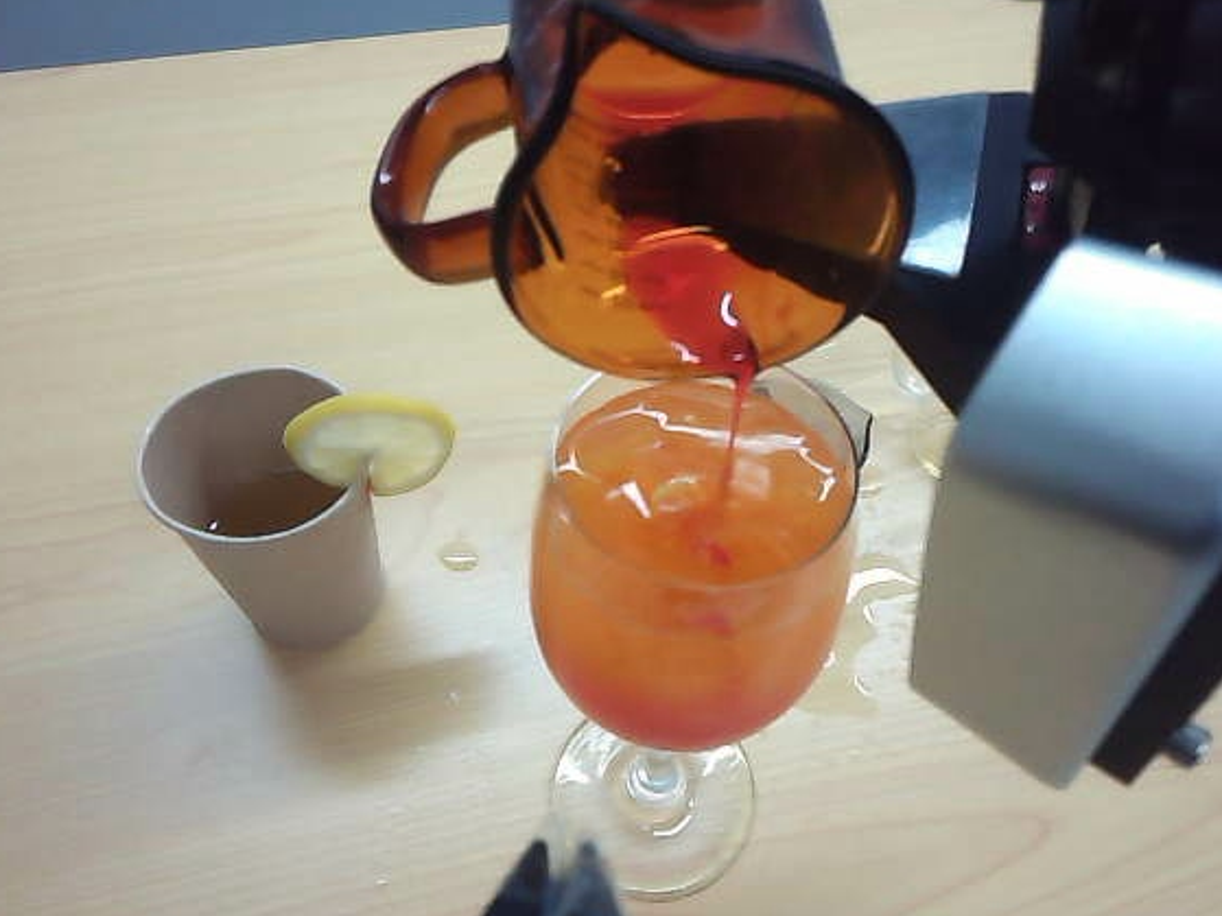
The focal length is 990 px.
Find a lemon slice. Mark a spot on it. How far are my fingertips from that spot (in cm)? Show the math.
Where the fingertips would meet: pixel (557, 883), depth ≈ 9.5 cm
Lemon slice: pixel (370, 442), depth ≈ 32.6 cm
Ahead = object depth − fingertip depth = 32.6 − 9.5 = 23.1 cm
Right of the fingertips ≈ -8.4 cm
Down from the fingertips ≈ -5.2 cm
Distance = √(ahead² + right² + down²) = √(23.1² + (-8.4)² + (-5.2)²) = 25.1 cm
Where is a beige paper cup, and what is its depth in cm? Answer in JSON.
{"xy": [267, 495], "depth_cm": 38.6}
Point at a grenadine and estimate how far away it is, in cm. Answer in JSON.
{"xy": [744, 357], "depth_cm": 16.4}
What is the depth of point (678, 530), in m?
0.204
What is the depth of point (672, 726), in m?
0.221
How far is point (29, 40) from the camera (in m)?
0.621
